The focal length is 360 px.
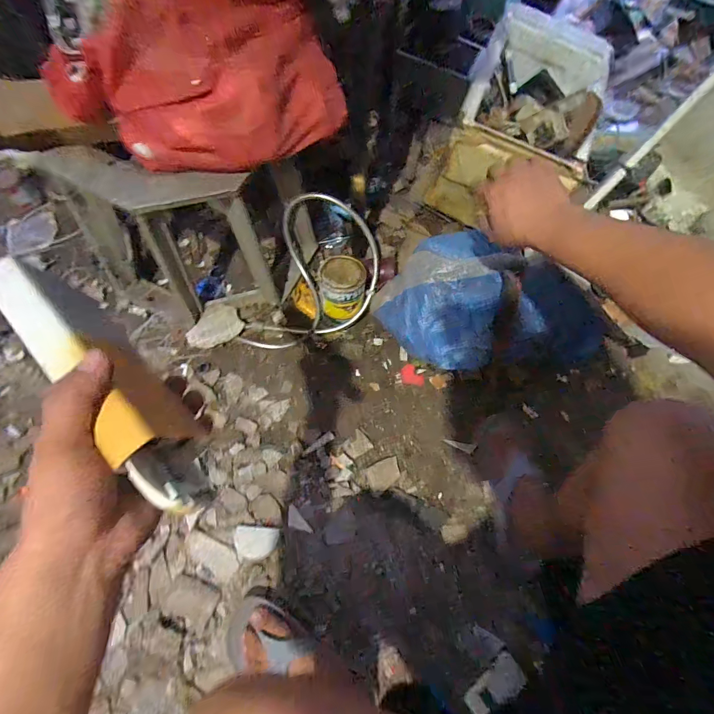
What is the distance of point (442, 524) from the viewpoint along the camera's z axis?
2.333 ft

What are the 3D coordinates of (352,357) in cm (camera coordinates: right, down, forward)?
(-1.1, 0.2, 83.5)

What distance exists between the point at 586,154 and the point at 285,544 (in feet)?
3.368

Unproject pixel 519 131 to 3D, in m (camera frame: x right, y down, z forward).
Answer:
(0.346, -0.478, 0.760)

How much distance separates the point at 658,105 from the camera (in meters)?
1.291

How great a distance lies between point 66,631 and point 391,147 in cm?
113.5

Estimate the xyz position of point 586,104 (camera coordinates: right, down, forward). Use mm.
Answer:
(480, -526, 747)

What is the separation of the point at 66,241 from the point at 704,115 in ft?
4.776

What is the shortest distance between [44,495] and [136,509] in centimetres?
4.8

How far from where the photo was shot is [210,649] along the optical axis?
600mm

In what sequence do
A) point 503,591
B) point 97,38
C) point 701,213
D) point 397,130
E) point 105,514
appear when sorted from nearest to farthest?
point 105,514
point 97,38
point 503,591
point 701,213
point 397,130

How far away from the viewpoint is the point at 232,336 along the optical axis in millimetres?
847

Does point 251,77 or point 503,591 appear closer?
point 251,77

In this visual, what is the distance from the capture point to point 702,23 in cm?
128.5

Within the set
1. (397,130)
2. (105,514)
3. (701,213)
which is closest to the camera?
(105,514)

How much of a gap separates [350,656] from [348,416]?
417mm

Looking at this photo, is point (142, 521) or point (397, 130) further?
point (397, 130)

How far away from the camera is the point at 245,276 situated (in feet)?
3.091

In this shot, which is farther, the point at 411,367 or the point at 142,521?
the point at 411,367

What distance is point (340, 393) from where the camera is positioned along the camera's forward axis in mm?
799

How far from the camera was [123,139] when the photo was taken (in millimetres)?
554

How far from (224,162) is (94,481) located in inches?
21.34

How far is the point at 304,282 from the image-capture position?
35.15 inches
